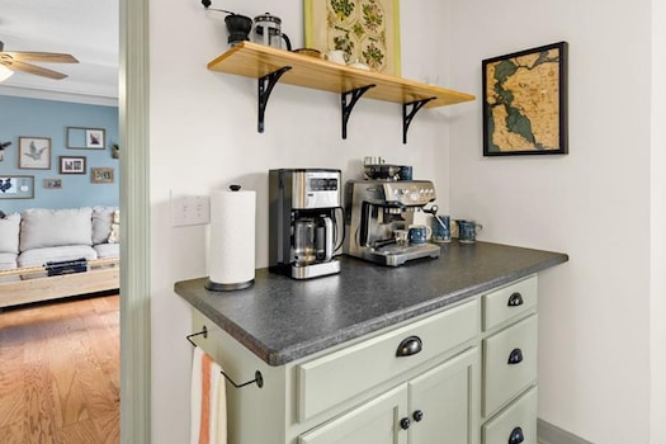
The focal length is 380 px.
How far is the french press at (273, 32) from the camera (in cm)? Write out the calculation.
Edges: (253, 38), (289, 38)
True size ≈ 12.9 cm
Size in pixels = 289 - 253 = 36 px
Distance = focal length · true size / size in pixels = 380 · 12.9 / 36 = 136.2 cm
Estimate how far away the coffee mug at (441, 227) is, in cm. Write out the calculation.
Edges: (440, 215), (440, 242)
True size ≈ 14.6 cm
Size in pixels = 242 - 215 = 27 px
Distance = focal length · true size / size in pixels = 380 · 14.6 / 27 = 205.5 cm
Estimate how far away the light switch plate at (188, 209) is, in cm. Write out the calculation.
Edges: (171, 210), (210, 210)
True size ≈ 13.4 cm
Size in pixels = 210 - 171 = 39 px
Distance = focal length · true size / size in pixels = 380 · 13.4 / 39 = 130.6 cm
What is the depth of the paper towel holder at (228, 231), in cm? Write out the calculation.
Edges: (233, 184), (231, 291)
True size ≈ 33.6 cm
Size in pixels = √((233 - 231)² + (291 - 184)²) = 107 px
Distance = focal length · true size / size in pixels = 380 · 33.6 / 107 = 119.3 cm
